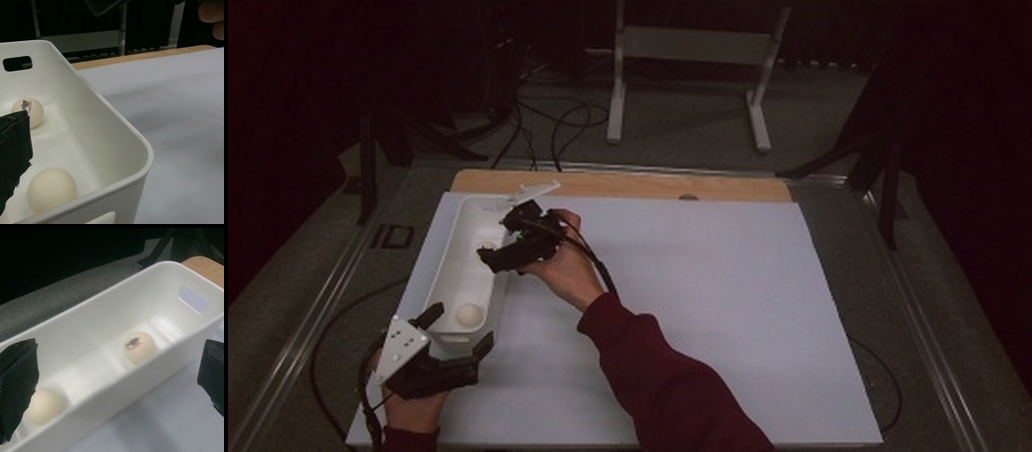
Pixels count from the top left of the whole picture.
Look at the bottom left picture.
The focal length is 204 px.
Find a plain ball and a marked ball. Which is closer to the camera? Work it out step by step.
Plain ball: pixel (44, 406), depth ≈ 21.7 cm
Marked ball: pixel (139, 347), depth ≈ 24.1 cm
Comparison: 21.7 < 24.1
Closer to the camera: plain ball
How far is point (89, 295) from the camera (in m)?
1.299
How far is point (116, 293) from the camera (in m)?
0.230
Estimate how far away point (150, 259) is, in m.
1.262
